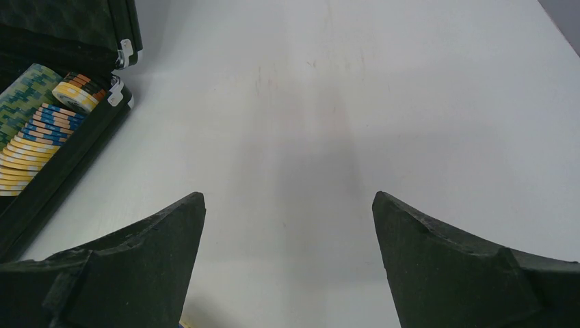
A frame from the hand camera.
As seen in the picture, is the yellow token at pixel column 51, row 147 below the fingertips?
No

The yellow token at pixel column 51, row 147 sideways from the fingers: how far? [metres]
Left by 0.190 m

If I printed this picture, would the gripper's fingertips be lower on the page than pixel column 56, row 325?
No

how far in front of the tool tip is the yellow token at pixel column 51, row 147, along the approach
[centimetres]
7.6 cm

